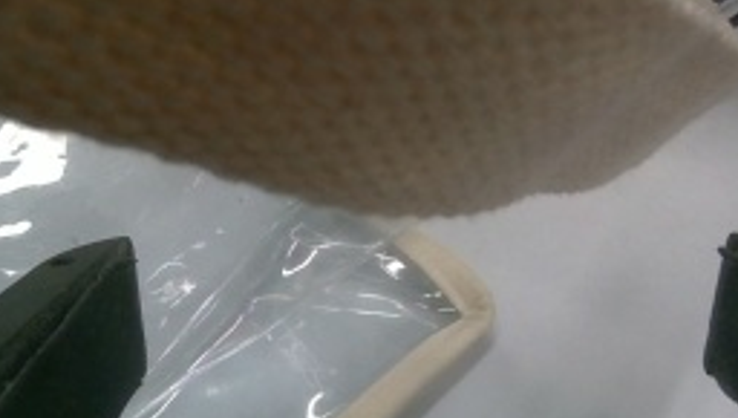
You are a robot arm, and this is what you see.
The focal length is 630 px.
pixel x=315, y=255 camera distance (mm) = 186
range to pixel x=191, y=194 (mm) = 203
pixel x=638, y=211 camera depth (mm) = 239
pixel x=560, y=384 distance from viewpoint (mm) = 176
